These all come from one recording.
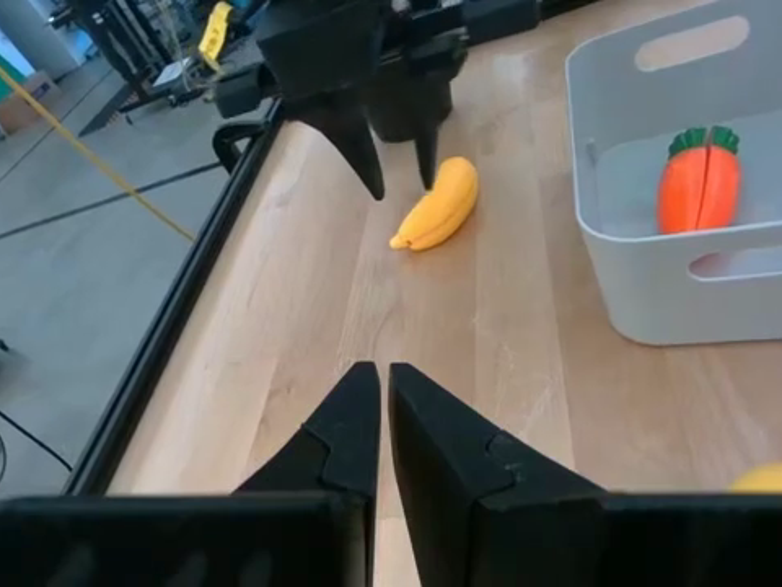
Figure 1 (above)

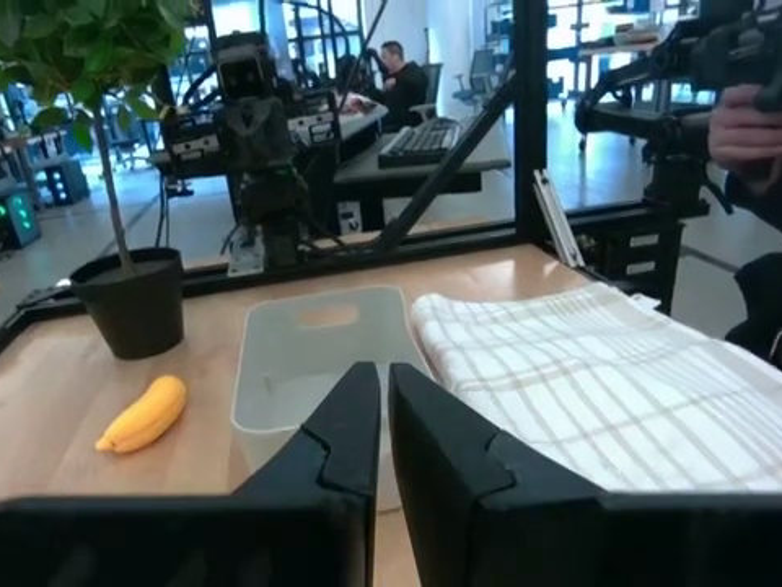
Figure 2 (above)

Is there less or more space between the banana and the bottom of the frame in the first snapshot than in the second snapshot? More
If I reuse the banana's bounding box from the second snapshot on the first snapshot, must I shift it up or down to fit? Up
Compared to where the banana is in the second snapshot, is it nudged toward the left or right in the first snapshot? Right
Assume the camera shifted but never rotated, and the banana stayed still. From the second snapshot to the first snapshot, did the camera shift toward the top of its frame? No
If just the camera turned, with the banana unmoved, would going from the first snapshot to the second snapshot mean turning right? Yes
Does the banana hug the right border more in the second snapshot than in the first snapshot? No
